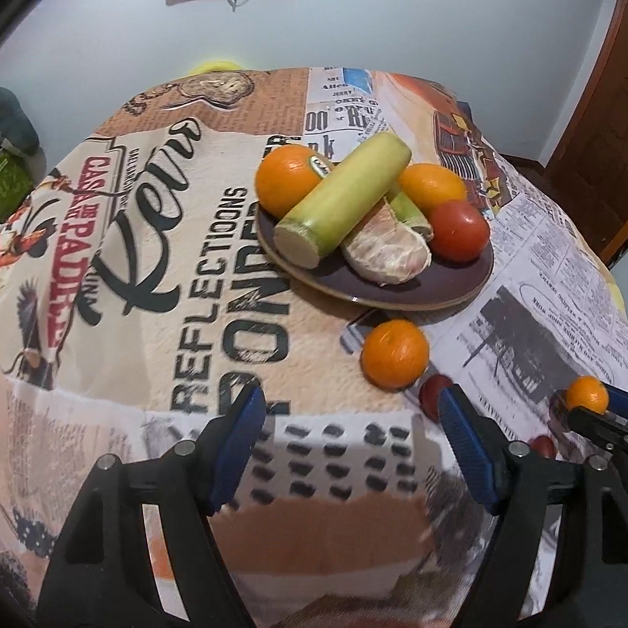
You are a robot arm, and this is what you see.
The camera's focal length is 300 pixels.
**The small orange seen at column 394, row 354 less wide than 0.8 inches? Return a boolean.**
False

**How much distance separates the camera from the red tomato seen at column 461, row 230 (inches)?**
The depth is 7.8 inches.

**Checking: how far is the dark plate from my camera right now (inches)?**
Somewhere near 8.0 inches.

